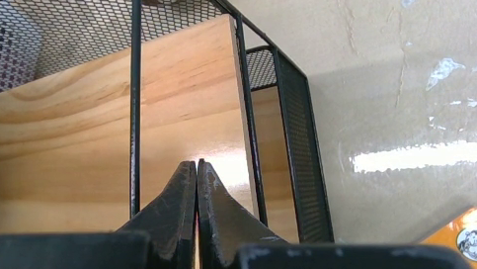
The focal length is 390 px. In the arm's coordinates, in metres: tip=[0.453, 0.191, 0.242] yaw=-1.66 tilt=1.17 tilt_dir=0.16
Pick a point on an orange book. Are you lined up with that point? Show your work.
Orange book: at (470, 234)
Going straight down, the gripper lands at: (254, 180)
Error right in the picture: about 0.100 m
Error up in the picture: about -0.031 m
Picture right, in the arm's axes = (cos(yaw), sin(yaw)) = (cos(-1.66), sin(-1.66)) = (-0.089, -0.996)
Picture up, in the arm's axes = (-sin(yaw), cos(yaw)) = (0.996, -0.089)
Move = error right * picture right + error up * picture up = 0.100 * (-0.089, -0.996) + (-0.031) * (0.996, -0.089) = (-0.040, -0.097) m
Goal = tip + move = (0.453, 0.191) + (-0.040, -0.097) = (0.413, 0.094) m
Length of the move = sqrt((-0.040)^2 + (-0.097)^2) = 0.105 m
Lined up (within 0.02 m)? 0.105 >= 0.02, so no
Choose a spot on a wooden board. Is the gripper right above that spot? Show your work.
Wooden board: at (55, 153)
Going straight down, the gripper lands at: (254, 180)
Error right in the picture: about -0.142 m
Error up in the picture: about 0.022 m
Picture right, in the arm's axes = (cos(yaw), sin(yaw)) = (cos(-1.66), sin(-1.66)) = (-0.089, -0.996)
Picture up, in the arm's axes = (-sin(yaw), cos(yaw)) = (0.996, -0.089)
Move = error right * picture right + error up * picture up = -0.142 * (-0.089, -0.996) + 0.022 * (0.996, -0.089) = (0.035, 0.139) m
Goal = tip + move = (0.453, 0.191) + (0.035, 0.139) = (0.488, 0.330) m
Length of the move = sqrt(0.035^2 + 0.139^2) = 0.143 m
Lined up (within 0.02 m)? 0.143 >= 0.02, so no
